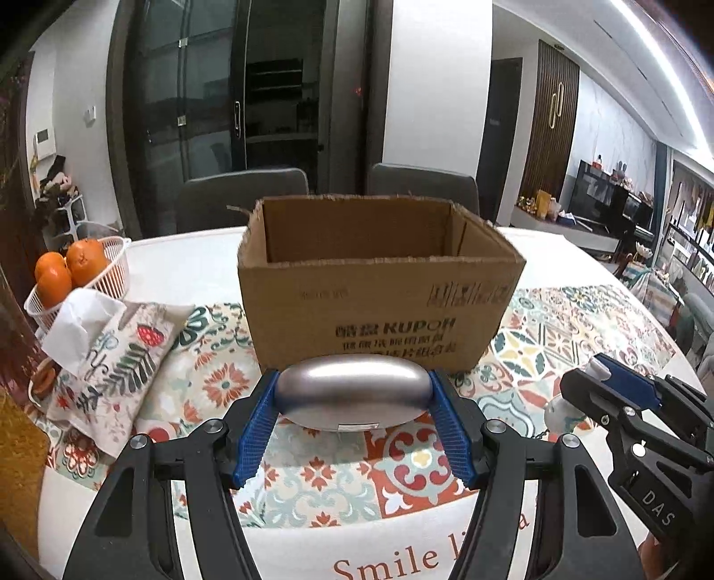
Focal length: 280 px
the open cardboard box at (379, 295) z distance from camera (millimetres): 191
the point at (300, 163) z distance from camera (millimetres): 2873
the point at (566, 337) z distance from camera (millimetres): 340
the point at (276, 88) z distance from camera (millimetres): 2350
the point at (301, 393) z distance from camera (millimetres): 92
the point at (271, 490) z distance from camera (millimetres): 181
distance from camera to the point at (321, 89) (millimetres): 1181
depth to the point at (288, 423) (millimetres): 234
